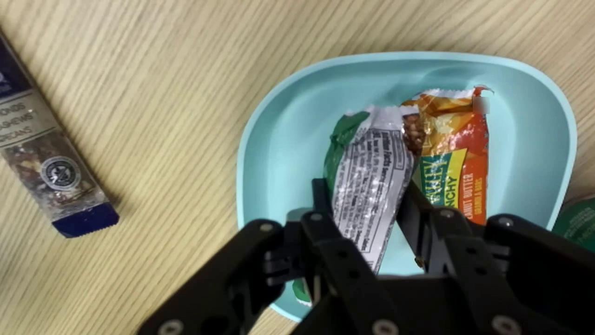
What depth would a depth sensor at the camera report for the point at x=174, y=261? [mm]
251
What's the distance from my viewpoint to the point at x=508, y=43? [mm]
192
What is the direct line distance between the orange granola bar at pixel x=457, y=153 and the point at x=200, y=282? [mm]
147
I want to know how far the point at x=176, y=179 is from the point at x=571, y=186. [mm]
266
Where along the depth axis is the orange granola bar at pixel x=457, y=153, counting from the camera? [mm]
181
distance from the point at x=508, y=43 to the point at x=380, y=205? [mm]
125
